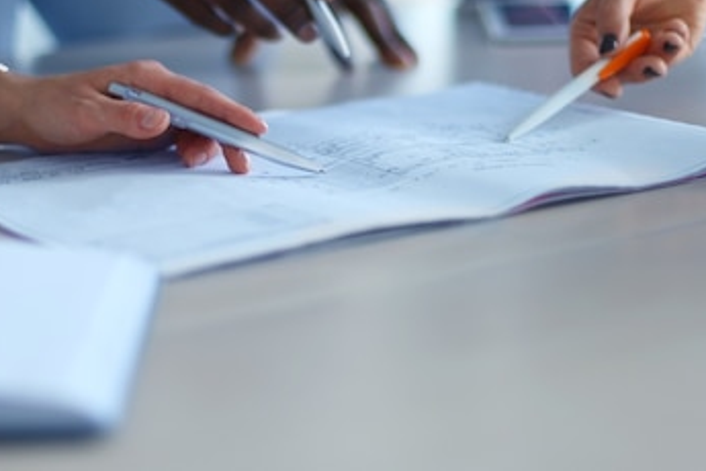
real distance the silver pen located at (215,127) to the smartphone located at (522,15) (feet) = 2
